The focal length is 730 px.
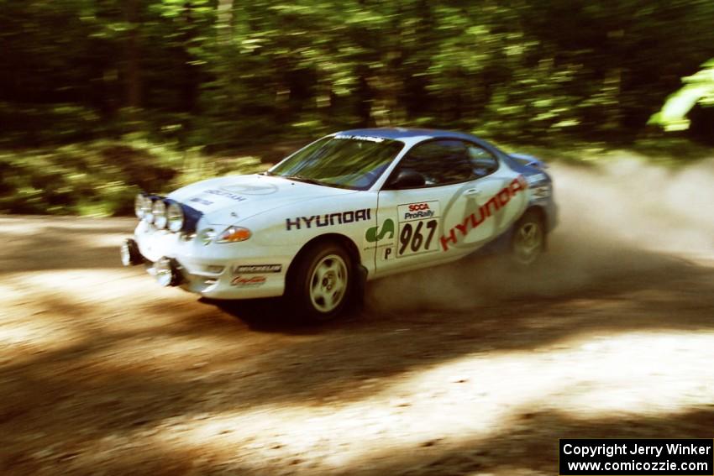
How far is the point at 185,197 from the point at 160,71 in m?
12.5

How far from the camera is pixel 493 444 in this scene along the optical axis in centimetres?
397

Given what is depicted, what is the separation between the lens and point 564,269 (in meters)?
8.82

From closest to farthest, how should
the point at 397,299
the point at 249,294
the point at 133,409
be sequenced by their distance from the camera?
the point at 133,409 → the point at 249,294 → the point at 397,299

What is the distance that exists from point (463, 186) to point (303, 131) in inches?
387

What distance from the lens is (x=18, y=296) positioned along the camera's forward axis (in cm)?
711

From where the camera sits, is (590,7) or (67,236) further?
(590,7)

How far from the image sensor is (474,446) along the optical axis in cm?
396

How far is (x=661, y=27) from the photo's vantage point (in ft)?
51.7

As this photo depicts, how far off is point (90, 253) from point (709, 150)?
41.7 ft

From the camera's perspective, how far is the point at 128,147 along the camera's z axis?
14930 mm

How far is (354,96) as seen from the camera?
16.9 metres

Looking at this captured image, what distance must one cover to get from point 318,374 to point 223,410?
2.60 ft

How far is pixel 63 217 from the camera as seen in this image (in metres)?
11.9

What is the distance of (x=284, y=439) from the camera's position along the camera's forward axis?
4.13 meters

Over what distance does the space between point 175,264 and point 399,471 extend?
3.00 meters

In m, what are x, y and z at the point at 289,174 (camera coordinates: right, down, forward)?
(-0.68, -0.64, 7.34)

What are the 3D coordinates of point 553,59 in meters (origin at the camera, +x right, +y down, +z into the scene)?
(4.33, -3.95, 16.08)

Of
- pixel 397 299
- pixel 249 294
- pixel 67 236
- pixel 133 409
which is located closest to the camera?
pixel 133 409

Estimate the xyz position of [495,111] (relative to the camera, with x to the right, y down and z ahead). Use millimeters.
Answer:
(3003, -2757, 15836)

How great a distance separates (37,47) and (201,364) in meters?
14.2

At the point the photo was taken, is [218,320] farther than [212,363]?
Yes

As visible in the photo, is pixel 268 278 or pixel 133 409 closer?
pixel 133 409
